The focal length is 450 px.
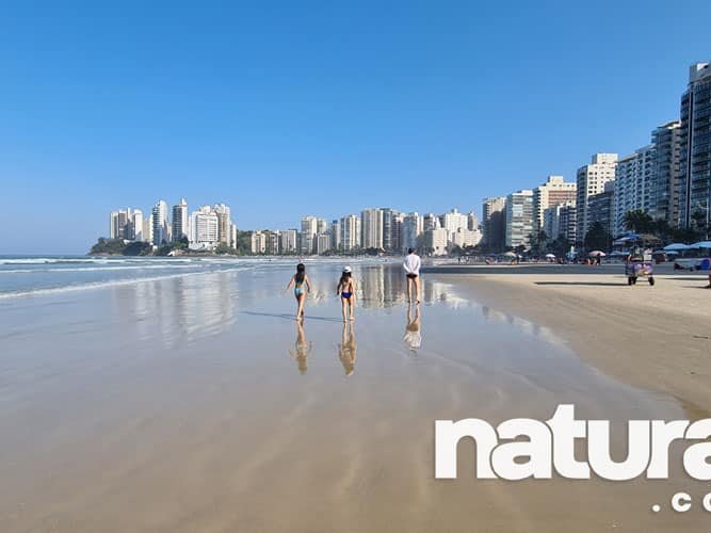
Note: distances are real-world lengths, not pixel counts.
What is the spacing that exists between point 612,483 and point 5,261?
7681cm

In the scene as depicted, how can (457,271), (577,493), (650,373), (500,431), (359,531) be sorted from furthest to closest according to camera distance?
(457,271) → (650,373) → (500,431) → (577,493) → (359,531)

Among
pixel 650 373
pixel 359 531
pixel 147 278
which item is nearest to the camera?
pixel 359 531

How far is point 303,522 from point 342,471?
0.63 meters

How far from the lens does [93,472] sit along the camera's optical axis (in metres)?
3.07

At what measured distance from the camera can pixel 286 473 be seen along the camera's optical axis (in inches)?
122

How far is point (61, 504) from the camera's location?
2.65 meters

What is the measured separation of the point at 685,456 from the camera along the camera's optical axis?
11.4 ft

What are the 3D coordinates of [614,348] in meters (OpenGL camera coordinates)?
(3.99, -1.27, -7.26)

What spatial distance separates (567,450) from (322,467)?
1927 millimetres

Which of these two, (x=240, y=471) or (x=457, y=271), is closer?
(x=240, y=471)

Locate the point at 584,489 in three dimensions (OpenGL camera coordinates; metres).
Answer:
(1.45, -1.43, -2.98)

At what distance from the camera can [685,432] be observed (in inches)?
154

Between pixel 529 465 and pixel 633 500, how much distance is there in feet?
2.12

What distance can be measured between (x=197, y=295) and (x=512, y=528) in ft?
50.7

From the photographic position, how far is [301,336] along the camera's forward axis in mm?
8334

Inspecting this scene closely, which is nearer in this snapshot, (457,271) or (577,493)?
(577,493)

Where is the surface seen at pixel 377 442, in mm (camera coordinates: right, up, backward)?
(167, -1412, -3620)

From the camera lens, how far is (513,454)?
3.49m

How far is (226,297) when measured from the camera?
1545 centimetres

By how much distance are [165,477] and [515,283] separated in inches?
878

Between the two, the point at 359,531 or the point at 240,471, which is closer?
the point at 359,531

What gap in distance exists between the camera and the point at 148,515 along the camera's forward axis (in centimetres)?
257
